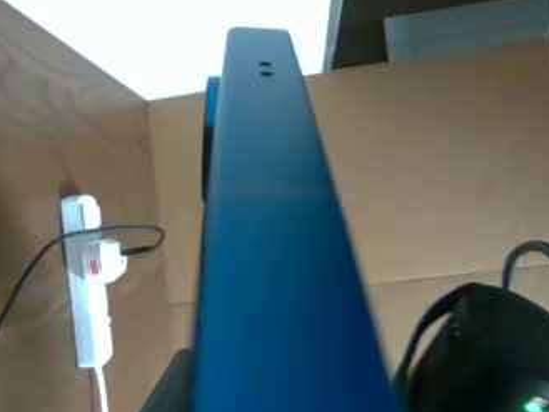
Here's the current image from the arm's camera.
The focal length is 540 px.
1. From where the camera sits, does pixel (449,70) lie nearer than pixel (413,392)? Reply YES or NO.
NO.
2. From where the camera sits, does pixel (526,386) lie nearer than pixel (309,2)? Reply YES or NO.
YES.
3. From where the camera sits, does pixel (172,266) lie nearer than pixel (127,347)? Reply YES or NO.
NO.
4. How far is it from pixel (309,2) over to pixel (449,70)?
417 mm.
5. Where along the depth axis is pixel (468,277), counting from the camera?
997 mm.
